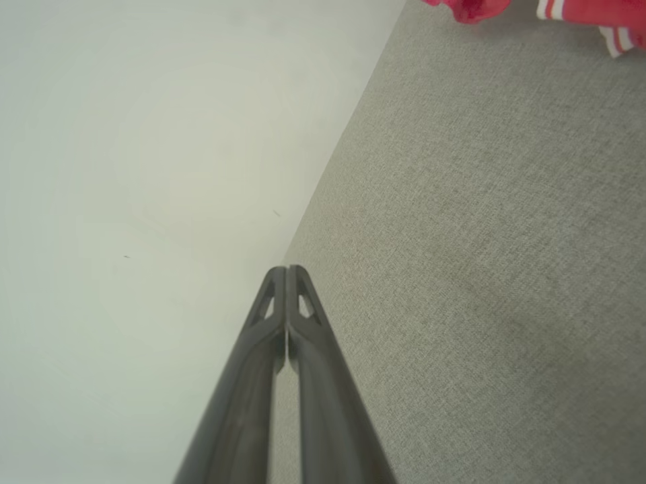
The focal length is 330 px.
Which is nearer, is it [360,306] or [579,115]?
[579,115]

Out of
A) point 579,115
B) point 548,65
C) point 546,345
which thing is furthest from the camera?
point 548,65

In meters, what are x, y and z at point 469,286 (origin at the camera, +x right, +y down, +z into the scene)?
(0.081, 0.025, 0.189)

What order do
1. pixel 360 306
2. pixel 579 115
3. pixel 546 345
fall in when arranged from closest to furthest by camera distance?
1. pixel 546 345
2. pixel 579 115
3. pixel 360 306

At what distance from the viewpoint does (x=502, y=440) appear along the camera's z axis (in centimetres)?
14.8

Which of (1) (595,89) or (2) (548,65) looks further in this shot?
(2) (548,65)

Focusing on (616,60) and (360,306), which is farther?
(360,306)

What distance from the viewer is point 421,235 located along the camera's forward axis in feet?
0.764

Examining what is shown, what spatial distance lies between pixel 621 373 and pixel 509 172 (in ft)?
0.364

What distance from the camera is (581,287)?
14.3 centimetres

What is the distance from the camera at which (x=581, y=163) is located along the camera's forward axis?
160 millimetres

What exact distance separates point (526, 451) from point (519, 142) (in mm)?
156

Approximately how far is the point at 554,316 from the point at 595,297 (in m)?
0.017

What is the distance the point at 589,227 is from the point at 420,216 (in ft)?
0.336

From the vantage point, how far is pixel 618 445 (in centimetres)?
11.6

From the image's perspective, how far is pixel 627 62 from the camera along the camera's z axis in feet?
0.512

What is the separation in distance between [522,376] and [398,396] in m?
0.078

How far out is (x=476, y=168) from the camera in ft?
0.697

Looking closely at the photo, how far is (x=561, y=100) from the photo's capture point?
17.9 cm

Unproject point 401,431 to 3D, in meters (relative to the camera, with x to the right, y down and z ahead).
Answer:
(0.047, 0.114, 0.194)

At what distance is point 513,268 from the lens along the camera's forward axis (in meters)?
0.171

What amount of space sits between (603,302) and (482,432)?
7.9cm

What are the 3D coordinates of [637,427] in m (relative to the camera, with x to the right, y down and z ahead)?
(0.111, 0.065, 0.113)
